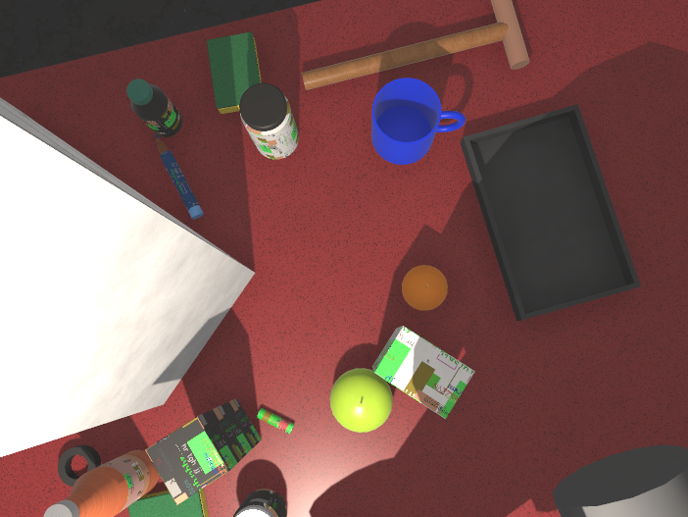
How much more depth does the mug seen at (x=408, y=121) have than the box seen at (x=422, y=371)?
0.201 meters
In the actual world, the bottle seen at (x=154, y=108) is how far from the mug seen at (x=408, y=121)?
0.348 meters
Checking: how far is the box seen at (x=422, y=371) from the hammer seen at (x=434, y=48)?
0.463 meters
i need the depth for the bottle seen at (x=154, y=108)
0.836 meters
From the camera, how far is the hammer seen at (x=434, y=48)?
0.906 meters
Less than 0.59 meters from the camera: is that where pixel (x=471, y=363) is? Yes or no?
no
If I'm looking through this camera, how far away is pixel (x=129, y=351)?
0.609 meters
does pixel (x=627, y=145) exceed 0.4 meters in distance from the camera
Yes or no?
yes
